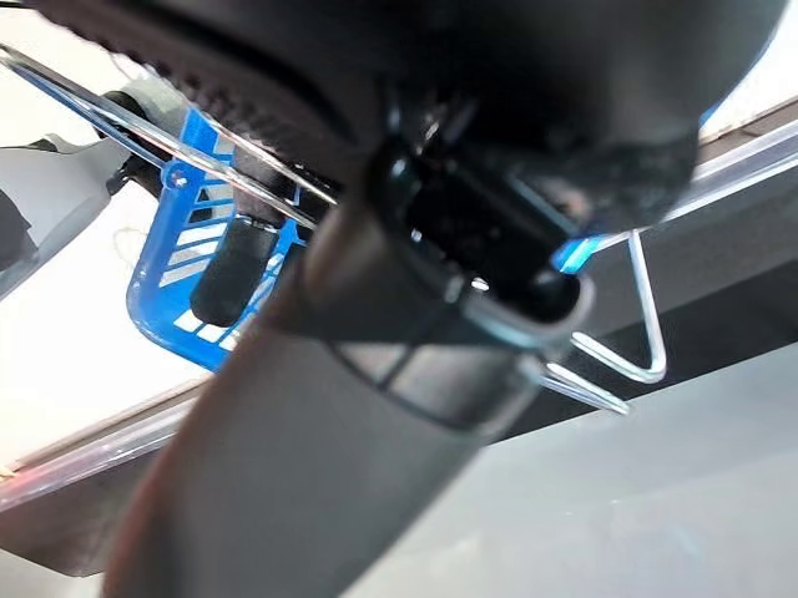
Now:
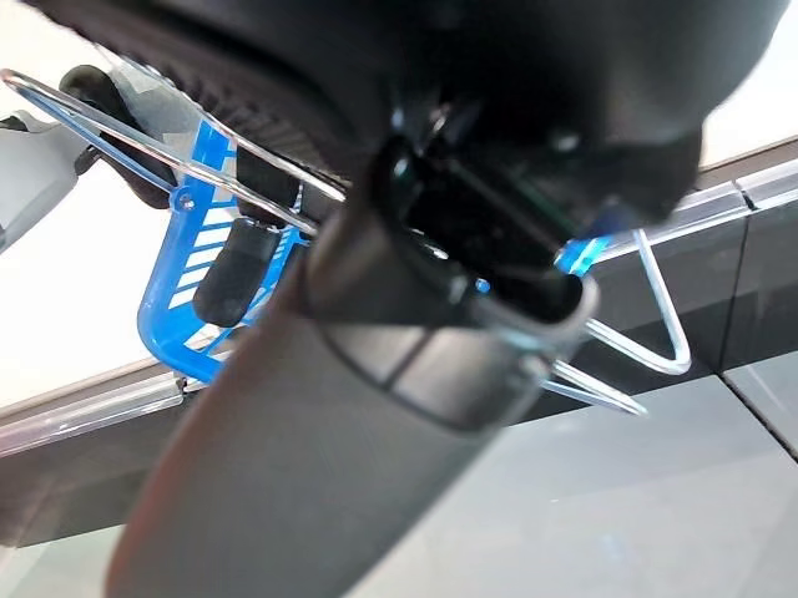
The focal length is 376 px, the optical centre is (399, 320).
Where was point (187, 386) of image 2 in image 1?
hidden
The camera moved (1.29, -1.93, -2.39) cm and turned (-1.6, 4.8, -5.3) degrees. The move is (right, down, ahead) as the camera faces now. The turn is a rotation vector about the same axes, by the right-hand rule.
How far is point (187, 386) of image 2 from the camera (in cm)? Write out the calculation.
In image 1: hidden, so can't triangulate
Depth by eye ≈ 57.3 cm
